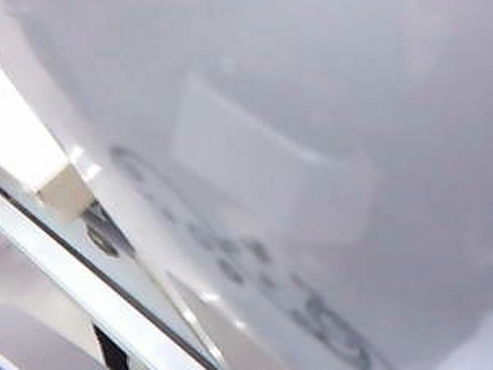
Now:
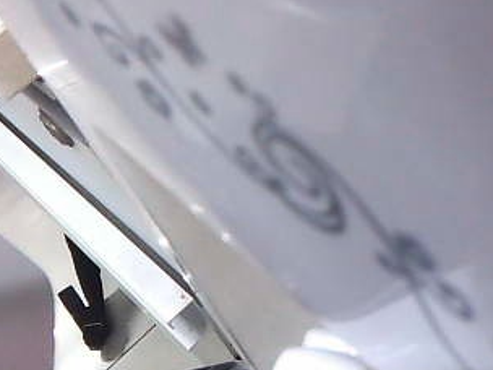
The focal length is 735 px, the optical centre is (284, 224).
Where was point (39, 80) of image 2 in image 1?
[94, 207]
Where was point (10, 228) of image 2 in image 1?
[41, 322]
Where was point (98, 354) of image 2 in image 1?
out of view
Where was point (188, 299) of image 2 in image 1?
out of view
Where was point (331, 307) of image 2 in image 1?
out of view
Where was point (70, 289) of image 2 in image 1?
out of view
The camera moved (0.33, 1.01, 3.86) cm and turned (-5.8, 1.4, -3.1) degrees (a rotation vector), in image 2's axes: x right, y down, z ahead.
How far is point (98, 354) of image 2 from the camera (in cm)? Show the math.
In image 1: out of view, so can't triangulate
Depth by eye ≈ 111.2 cm
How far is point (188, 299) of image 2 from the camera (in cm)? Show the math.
In image 1: out of view, so can't triangulate
Depth by eye ≈ 42.7 cm
